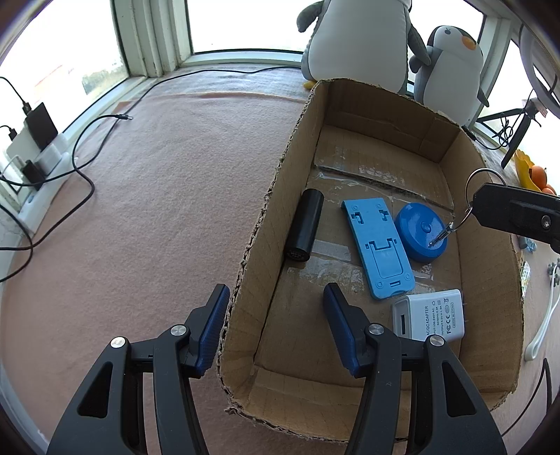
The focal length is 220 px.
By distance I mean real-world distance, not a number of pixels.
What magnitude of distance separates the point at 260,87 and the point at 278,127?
0.432 feet

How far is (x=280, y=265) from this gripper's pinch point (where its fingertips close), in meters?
0.015

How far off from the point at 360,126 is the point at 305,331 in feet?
0.699

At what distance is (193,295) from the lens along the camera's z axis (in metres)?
0.129

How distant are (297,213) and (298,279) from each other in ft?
0.140

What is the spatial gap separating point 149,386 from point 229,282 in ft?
0.309

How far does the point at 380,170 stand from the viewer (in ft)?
0.593

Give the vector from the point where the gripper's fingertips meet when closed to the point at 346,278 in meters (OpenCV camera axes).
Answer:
(0.046, -0.006, 0.002)

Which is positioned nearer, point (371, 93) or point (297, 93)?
point (371, 93)

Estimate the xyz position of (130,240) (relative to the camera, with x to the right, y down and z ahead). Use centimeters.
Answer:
(-11.8, 0.6, 14.7)

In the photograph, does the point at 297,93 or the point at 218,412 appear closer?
the point at 218,412

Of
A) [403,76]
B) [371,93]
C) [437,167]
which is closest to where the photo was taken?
[371,93]

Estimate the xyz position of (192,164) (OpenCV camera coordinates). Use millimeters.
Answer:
(-80, -65, 187)

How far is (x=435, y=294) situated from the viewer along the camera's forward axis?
10.1 centimetres

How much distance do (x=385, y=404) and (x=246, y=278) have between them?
6.4 centimetres

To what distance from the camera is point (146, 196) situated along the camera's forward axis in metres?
0.168

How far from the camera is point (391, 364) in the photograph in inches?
2.17

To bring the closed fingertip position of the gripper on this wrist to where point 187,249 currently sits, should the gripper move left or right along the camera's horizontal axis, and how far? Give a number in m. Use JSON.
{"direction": "left", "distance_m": 0.063}

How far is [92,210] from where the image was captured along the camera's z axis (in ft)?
0.526

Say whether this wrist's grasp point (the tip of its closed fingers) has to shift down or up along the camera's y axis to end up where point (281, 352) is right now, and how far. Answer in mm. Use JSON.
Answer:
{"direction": "down", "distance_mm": 33}

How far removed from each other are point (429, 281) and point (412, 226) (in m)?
0.045

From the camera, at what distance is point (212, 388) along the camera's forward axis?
0.100 meters

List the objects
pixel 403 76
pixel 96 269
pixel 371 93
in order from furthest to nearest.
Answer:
1. pixel 403 76
2. pixel 371 93
3. pixel 96 269

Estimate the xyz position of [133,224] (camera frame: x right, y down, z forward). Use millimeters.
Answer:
(-120, -7, 154)

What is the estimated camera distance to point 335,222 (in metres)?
0.154

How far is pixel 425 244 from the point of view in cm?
13.2

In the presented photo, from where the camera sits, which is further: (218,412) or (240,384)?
(218,412)
